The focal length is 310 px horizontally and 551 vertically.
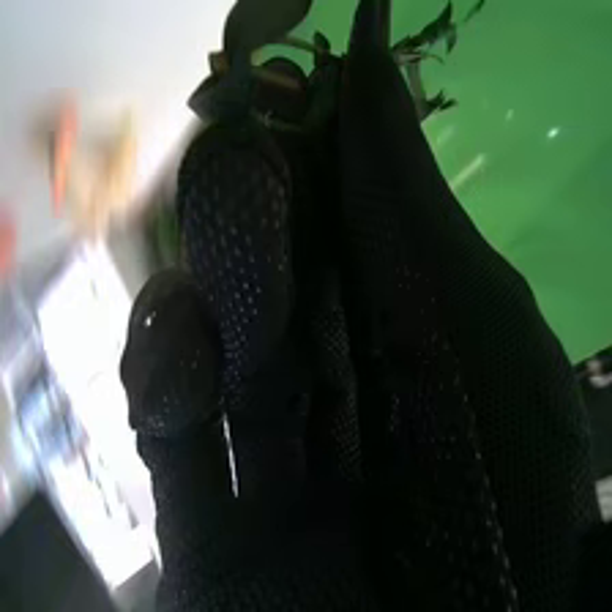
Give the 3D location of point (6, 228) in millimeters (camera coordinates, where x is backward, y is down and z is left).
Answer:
(-211, -29, 208)

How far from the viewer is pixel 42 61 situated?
0.510ft

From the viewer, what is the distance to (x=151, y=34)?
0.661 ft

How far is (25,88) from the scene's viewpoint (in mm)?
158

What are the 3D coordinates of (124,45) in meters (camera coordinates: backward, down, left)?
(-0.190, -0.090, 0.114)

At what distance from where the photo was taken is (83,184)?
23.7 cm

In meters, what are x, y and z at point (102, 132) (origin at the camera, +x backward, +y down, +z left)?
(-0.221, -0.070, 0.149)

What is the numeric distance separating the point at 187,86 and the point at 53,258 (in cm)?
15.0

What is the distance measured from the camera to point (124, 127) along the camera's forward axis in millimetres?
236

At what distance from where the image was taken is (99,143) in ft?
0.738

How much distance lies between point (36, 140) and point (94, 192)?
70 millimetres

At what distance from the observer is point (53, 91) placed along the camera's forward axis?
17.0 centimetres

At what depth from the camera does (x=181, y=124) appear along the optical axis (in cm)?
30.3

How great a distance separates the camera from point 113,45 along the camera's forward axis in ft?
0.601
